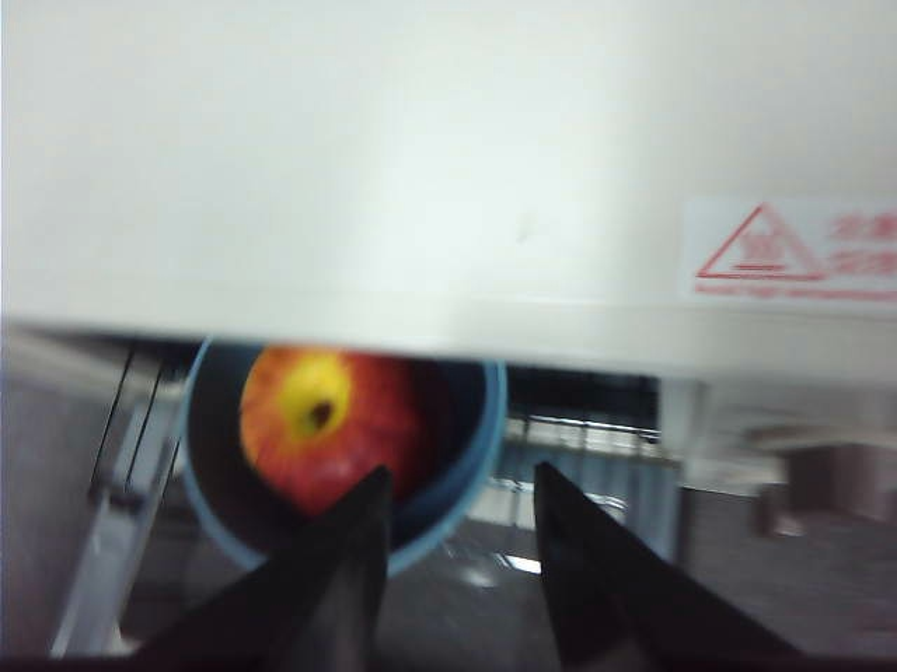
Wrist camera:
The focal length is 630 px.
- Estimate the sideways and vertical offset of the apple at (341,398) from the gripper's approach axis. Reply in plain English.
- Aligning the claw with the apple at (341,398) in the gripper frame takes 0.041 m left and 0.025 m down.
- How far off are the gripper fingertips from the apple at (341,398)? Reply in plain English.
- Measured from the fingertips, the apple at (341,398) is 0.099 m away.
